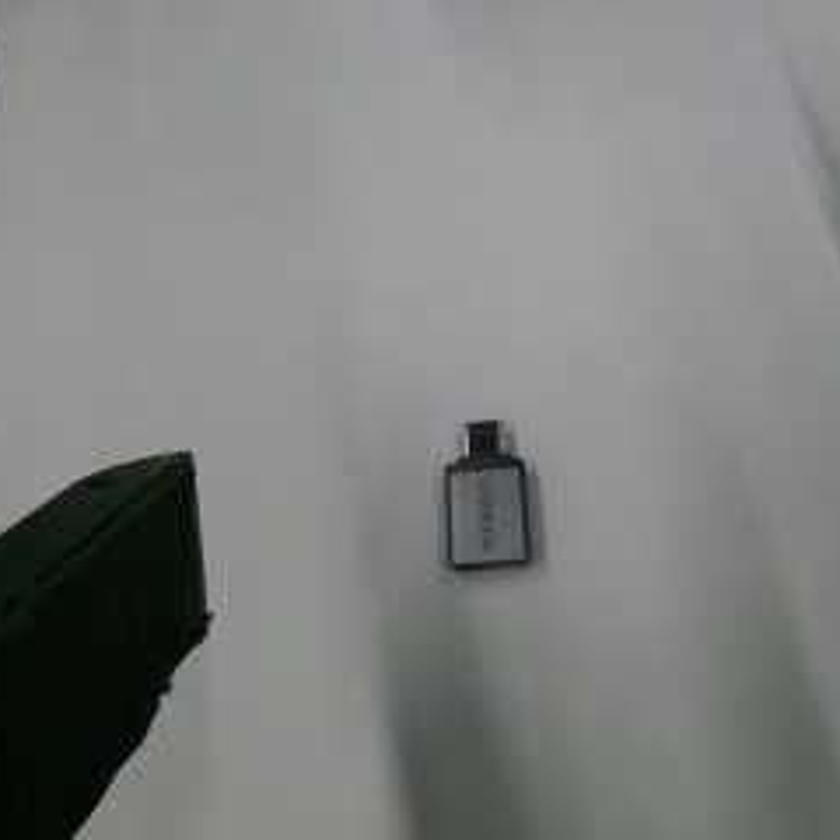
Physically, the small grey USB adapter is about 2.6cm in length.
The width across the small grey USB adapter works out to 1.4cm.
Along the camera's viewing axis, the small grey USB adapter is 13.4cm out.
